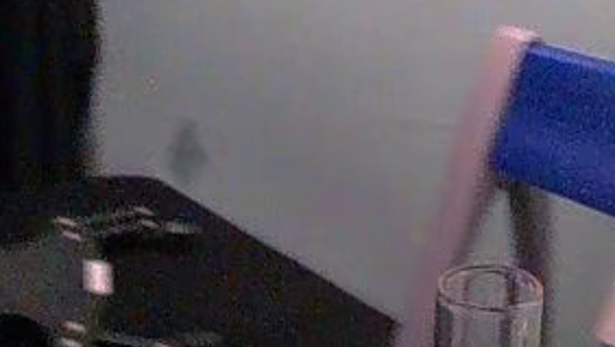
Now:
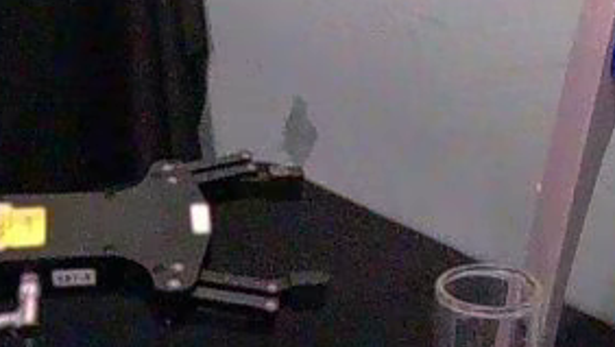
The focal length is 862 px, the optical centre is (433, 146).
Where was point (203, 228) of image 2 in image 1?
[102, 287]
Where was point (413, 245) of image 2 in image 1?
[300, 279]
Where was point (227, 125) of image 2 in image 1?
[113, 139]
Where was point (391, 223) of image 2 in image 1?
[273, 257]
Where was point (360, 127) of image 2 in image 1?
[249, 161]
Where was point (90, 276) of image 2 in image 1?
out of view
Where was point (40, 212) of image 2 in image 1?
out of view
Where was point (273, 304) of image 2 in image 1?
out of view
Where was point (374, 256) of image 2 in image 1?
[255, 292]
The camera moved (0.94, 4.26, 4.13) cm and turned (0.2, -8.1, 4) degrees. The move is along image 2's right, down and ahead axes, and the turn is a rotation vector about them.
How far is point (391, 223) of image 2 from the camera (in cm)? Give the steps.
In image 1: (273, 257)
Lens distortion: small
Corrected for the turn = (273, 257) rotated by (-0.2, 8.1, -4) degrees = (405, 265)
Disparity in y = 265 - 223 = 42 px
Pixels from centre = 265 - 146 = 119 px
Depth = (focal length * move down - pixels from centre * move ahead) / disparity = (862 * 4.26 - 119 * 4.13) / 42 = (3672.12 - 491.47) / 42 = 3180.65 / 42 = 75.7 cm
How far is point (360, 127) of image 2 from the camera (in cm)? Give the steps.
In image 1: (249, 161)
Lens distortion: small
Corrected for the turn = (249, 161) rotated by (-0.2, 8.1, -4) degrees = (375, 172)
Disparity in y = 172 - 127 = 45 px
Pixels from centre = 172 - 146 = 26 px
Depth = (focal length * move down - pixels from centre * move ahead) / disparity = (862 * 4.26 - 26 * 4.13) / 45 = (3672.12 - 107.38) / 45 = 3564.74 / 45 = 79.2 cm
